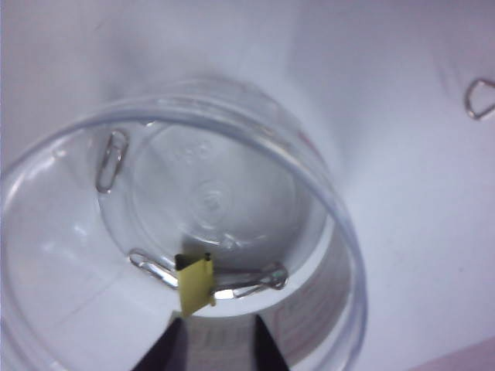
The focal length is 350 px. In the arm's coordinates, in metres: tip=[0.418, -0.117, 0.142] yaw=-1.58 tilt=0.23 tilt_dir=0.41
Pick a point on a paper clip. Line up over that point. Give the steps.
Paper clip: at (110, 161)
Where the gripper would land: (245, 239)
Error right in the picture ≈ -0.053 m
Error up in the picture ≈ 0.032 m
Picture right, in the arm's axes = (cos(yaw), sin(yaw)) = (cos(-1.58), sin(-1.58)) = (-0.009, -1.000)
Picture up, in the arm's axes = (-sin(yaw), cos(yaw)) = (1.000, -0.009)
Move = error right × picture right + error up × picture up = -0.053 × (-0.009, -1.000) + 0.032 × (1.000, -0.009) = (0.032, 0.053) m
Goal = tip + move = (0.418, -0.117) + (0.032, 0.053) = (0.450, -0.064) m
Distance to move = √(0.032² + 0.053²) = 0.062 m
Lined up before moving (within 0.02 m)? 0.062 ≥ 0.02, so no
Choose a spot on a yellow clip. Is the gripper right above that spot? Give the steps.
Yellow clip: at (195, 282)
Where the gripper would land: (245, 239)
Error right in the picture ≈ -0.018 m
Error up in the picture ≈ -0.014 m
Picture right, in the arm's axes = (cos(yaw), sin(yaw)) = (cos(-1.58), sin(-1.58)) = (-0.009, -1.000)
Picture up, in the arm's axes = (-sin(yaw), cos(yaw)) = (1.000, -0.009)
Move = error right × picture right + error up × picture up = -0.018 × (-0.009, -1.000) + (-0.014) × (1.000, -0.009) = (-0.014, 0.018) m
Goal = tip + move = (0.418, -0.117) + (-0.014, 0.018) = (0.404, -0.099) m
Distance to move = √((-0.014)² + 0.018²) = 0.023 m
Lined up (within 0.02 m)? 0.023 ≥ 0.02, so no
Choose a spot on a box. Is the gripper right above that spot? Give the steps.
Box: at (325, 201)
Where the gripper would land: (245, 239)
Error right in the picture ≈ 0.032 m
Error up in the picture ≈ 0.018 m
Picture right, in the arm's axes = (cos(yaw), sin(yaw)) = (cos(-1.58), sin(-1.58)) = (-0.009, -1.000)
Picture up, in the arm's axes = (-sin(yaw), cos(yaw)) = (1.000, -0.009)
Move = error right × picture right + error up × picture up = 0.032 × (-0.009, -1.000) + 0.018 × (1.000, -0.009) = (0.018, -0.032) m
Goal = tip + move = (0.418, -0.117) + (0.018, -0.032) = (0.436, -0.149) m
Distance to move = √(0.018² + (-0.032)²) = 0.037 m
Lined up (within 0.02 m)? 0.037 ≥ 0.02, so no
